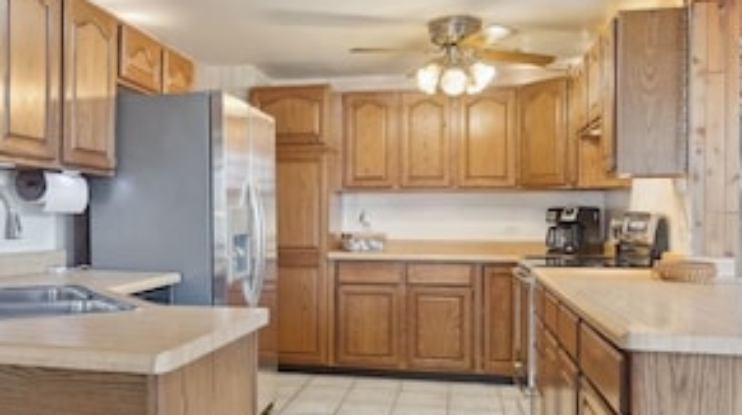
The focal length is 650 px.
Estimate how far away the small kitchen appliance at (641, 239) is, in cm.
344.9
